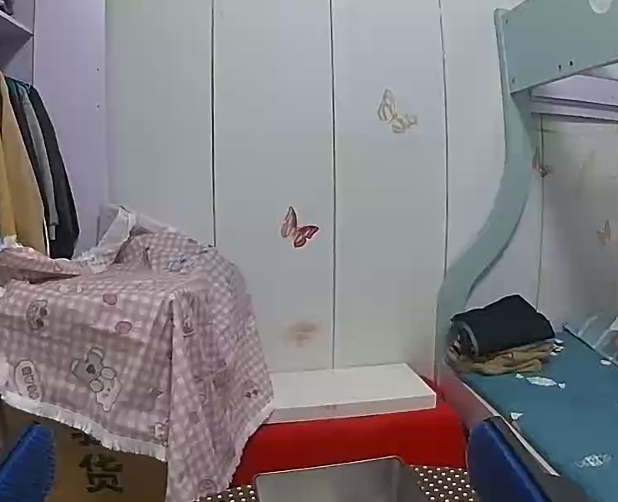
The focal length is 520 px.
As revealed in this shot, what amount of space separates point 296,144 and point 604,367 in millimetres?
1296

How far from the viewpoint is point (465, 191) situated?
179.6cm

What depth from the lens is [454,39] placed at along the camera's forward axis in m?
1.730

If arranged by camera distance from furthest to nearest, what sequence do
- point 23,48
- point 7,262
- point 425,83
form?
1. point 425,83
2. point 23,48
3. point 7,262

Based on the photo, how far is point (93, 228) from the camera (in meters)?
1.572

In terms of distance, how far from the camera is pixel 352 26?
168.7 centimetres

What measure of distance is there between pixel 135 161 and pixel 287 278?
2.135 ft

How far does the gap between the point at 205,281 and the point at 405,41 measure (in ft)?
3.668

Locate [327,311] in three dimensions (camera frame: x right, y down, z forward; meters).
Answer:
(0.066, 0.208, 1.793)

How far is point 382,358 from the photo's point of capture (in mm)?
1837

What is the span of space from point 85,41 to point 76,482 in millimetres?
1352

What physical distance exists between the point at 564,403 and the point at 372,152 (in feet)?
3.343

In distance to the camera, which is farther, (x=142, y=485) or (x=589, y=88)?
(x=589, y=88)

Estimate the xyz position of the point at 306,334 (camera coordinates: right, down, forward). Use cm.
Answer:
(-0.9, 29.1, 179.1)

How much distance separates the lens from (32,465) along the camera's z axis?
0.313 ft

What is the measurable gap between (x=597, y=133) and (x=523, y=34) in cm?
55.5

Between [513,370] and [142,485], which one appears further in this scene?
[513,370]

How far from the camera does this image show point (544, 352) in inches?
62.70

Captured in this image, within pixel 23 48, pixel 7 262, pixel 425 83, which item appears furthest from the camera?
pixel 425 83

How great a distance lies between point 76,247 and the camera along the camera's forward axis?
155.5 cm

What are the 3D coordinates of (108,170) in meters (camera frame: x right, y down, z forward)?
(-0.668, -0.277, 1.636)

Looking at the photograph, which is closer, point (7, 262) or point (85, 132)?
point (7, 262)

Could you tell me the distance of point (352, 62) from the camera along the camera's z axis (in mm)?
1701
